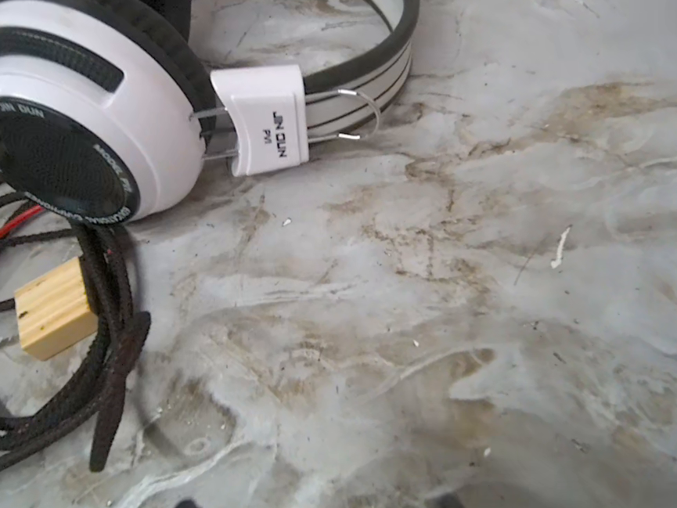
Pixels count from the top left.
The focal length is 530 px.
Is it false that the wooden block at (x=55, y=318) is bigger than the white headset in real life? -> yes
Would a sleeve tailored to the wooden block at (x=55, y=318) be too loose on the white headset? -> no
If air were blown at the wooden block at (x=55, y=318) from the outside inward toward the photo's middle, which way would the wooden block at (x=55, y=318) be pushed, right or left? -> right
Because of the white headset, which side of the frame is the safe lane, right or left? -> right
If each half of the frame held a separate inventory, which half's inventory, right or left, would contain the white headset? -> left
